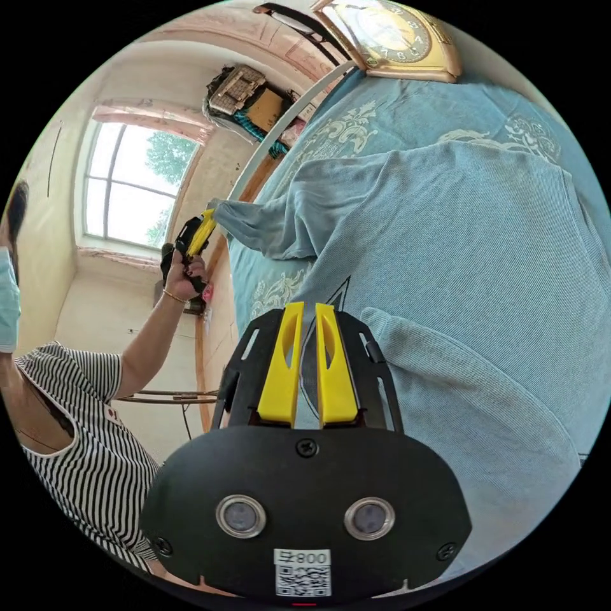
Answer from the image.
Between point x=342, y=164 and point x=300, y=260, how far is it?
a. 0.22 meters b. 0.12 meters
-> a. 0.22 meters
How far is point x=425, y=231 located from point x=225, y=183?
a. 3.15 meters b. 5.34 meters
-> a. 3.15 meters
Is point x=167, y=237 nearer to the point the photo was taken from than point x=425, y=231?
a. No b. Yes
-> a. No
